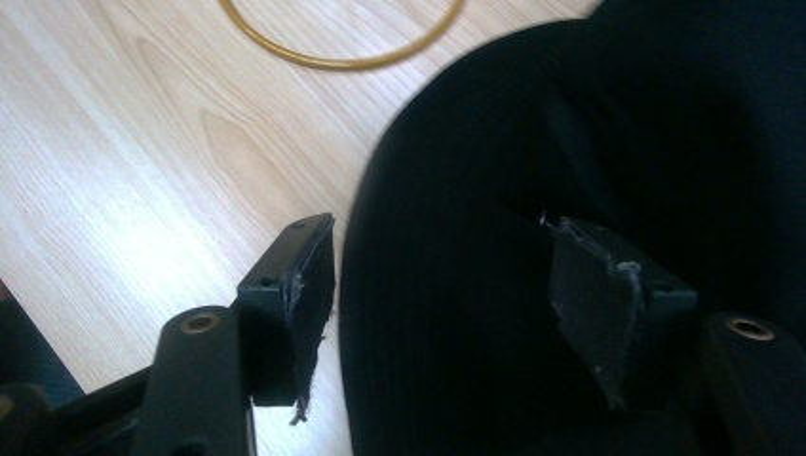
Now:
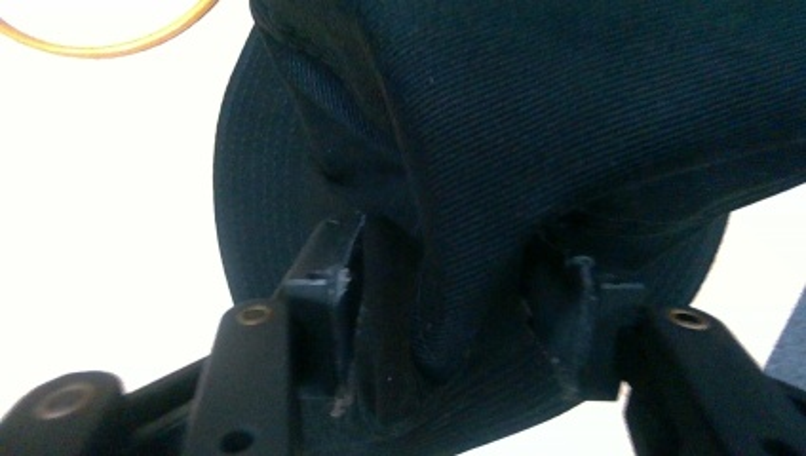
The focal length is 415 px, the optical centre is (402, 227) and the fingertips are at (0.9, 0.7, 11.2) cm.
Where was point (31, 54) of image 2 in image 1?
[257, 54]
